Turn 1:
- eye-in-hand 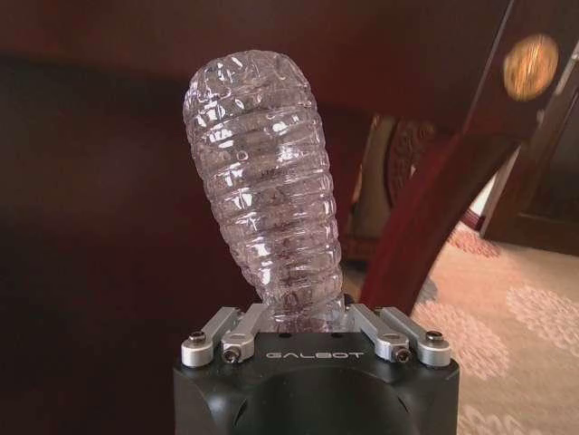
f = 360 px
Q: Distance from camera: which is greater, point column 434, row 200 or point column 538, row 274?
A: point column 538, row 274
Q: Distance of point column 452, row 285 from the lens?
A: 138.9 cm
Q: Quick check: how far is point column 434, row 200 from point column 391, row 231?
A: 6.4 cm
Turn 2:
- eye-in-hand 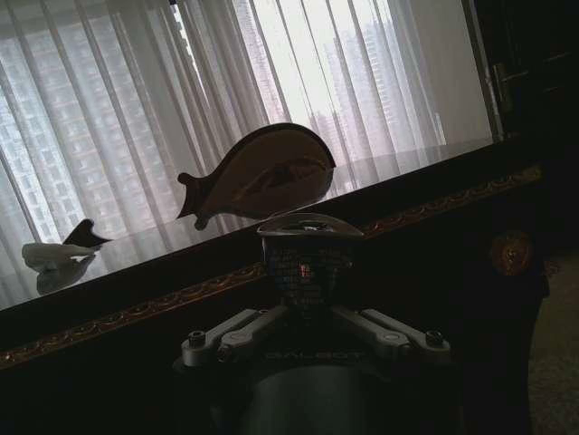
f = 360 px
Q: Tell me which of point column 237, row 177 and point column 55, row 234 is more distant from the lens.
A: point column 55, row 234
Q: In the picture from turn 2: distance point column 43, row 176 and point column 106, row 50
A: 92.8 cm
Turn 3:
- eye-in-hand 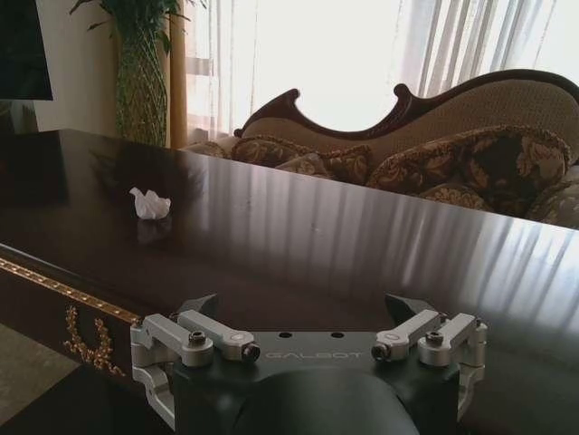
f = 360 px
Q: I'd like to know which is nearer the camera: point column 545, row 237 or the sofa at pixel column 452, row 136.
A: point column 545, row 237
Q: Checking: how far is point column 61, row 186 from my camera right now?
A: 52.8 cm
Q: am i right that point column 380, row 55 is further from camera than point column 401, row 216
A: yes
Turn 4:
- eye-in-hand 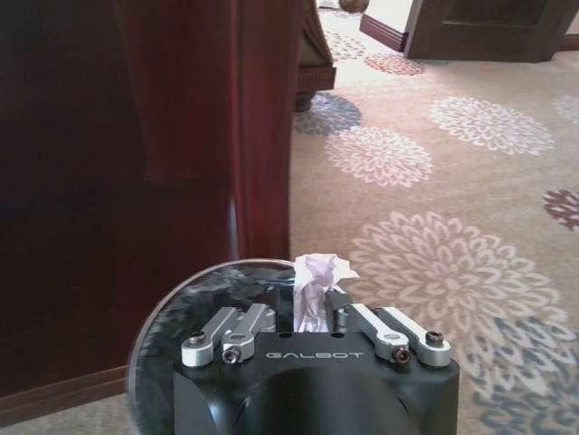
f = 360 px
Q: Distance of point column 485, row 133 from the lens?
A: 123.4 cm
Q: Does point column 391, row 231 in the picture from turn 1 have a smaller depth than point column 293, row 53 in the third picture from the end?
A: yes
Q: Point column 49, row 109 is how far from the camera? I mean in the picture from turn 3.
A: 242.1 cm
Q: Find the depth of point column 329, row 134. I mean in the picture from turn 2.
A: 263.3 cm
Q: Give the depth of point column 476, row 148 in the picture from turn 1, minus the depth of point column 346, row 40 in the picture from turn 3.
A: -192.7 cm
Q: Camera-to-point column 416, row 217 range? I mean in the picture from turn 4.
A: 86.7 cm
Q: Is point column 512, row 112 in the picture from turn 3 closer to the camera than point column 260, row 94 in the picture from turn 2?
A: yes
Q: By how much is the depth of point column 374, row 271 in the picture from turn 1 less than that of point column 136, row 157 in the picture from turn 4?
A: 27.4 cm
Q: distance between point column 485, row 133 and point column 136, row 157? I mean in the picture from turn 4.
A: 114.3 cm
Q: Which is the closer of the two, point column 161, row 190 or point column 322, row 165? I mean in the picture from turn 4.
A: point column 161, row 190
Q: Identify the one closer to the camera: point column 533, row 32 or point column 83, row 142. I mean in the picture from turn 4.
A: point column 83, row 142
